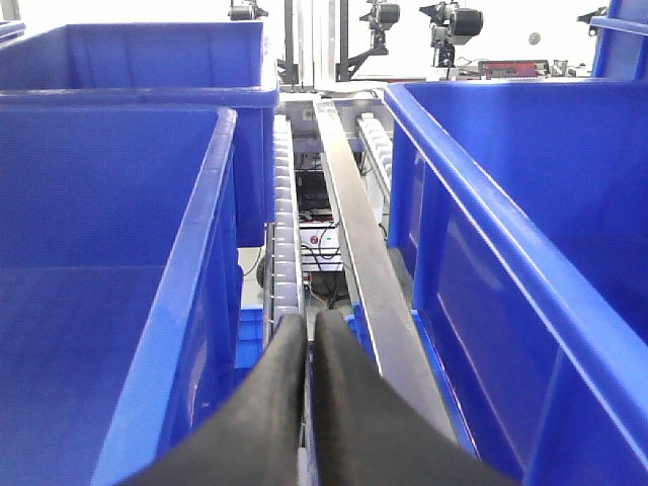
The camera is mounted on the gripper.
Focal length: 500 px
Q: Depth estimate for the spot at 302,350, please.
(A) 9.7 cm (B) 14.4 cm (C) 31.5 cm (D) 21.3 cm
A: A
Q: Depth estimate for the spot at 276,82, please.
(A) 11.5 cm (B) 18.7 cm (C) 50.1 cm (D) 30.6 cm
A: C
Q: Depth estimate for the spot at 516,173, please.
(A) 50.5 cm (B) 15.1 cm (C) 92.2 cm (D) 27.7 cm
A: A
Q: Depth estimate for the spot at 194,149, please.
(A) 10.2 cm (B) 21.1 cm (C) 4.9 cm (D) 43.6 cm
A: D
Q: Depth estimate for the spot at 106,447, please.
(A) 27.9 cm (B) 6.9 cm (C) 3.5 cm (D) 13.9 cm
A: D
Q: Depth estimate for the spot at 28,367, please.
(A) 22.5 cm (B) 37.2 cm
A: B
